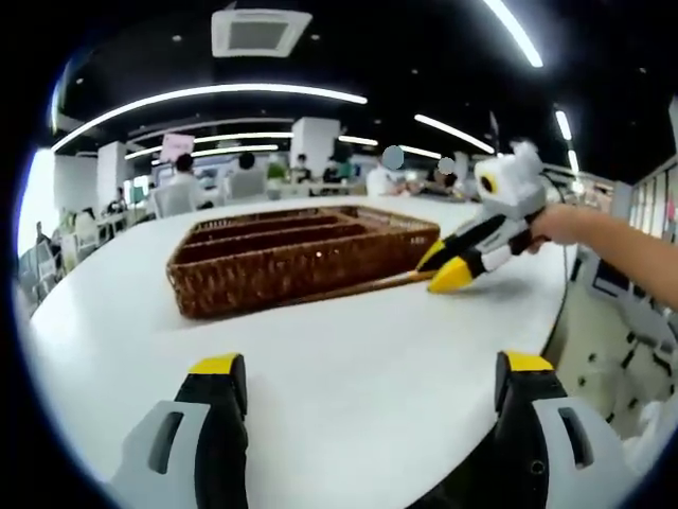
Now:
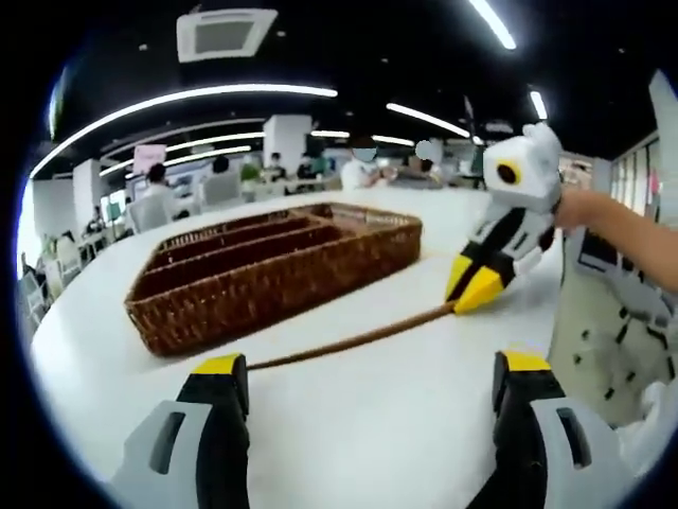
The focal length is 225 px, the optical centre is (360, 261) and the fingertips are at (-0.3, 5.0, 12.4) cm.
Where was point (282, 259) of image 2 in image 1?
[318, 244]
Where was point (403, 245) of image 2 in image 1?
[421, 246]
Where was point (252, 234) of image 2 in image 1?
[286, 224]
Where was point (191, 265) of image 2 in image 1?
[229, 243]
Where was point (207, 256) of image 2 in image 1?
[245, 237]
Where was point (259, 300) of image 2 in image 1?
[294, 277]
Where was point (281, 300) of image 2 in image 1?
[312, 280]
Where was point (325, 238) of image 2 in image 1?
[354, 232]
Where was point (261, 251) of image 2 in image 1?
[296, 238]
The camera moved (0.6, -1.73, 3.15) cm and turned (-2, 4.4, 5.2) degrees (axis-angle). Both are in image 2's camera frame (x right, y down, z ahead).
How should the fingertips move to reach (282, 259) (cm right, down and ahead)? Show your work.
Same point in image 1: (318, 244)
Lens distortion: small
Corrected for the turn = (318, 244) rotated by (2, -4.4, -5.2) degrees = (298, 240)
Disparity in y = 240 - 259 = -19 px
Pixels from centre = 240 - 261 = -21 px
Depth = (focal length * move down - pixels from centre * move ahead) / disparity = (225 * (-1.73) - (-21) * 3.15) / (-19) = (-389.25 - (-66.15)) / (-19) = -323.1 / (-19) = 17.0 cm
Right of the camera: about -6.1 cm
Down from the camera: about -0.1 cm
From the fingertips = (right, down, depth) - fingertips = (-6.1, -0.1, 17.0) - (-0.3, 5.0, 12.4) = (-5.8, -5.1, 4.6) cm
Between the fingers? no
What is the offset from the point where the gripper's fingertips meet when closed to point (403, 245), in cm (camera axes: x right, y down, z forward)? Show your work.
Same point in image 1: (421, 246)
Lens distortion: small
Corrected for the turn = (421, 246) rotated by (2, -4.4, -5.2) degrees = (401, 234)
Disparity in y = 234 - 245 = -11 px
Pixels from centre = 234 - 261 = -27 px
Depth = (focal length * move down - pixels from centre * move ahead) / disparity = (225 * (-1.73) - (-27) * 3.15) / (-11) = (-389.25 - (-85.05)) / (-11) = -304.2 / (-11) = 27.7 cm
Right of the camera = (x - centre x) * depth / focal length = (403 - 360) * 27.7 / 225 = 5.3 cm
Down from the camera = (y - centre y) * depth / focal length = (245 - 261) * 27.7 / 225 = -2.0 cm
From the fingertips = (right, down, depth) - fingertips = (5.3, -2.0, 27.7) - (-0.3, 5.0, 12.4) = (5.6, -7.0, 15.3) cm
Between the fingers? no
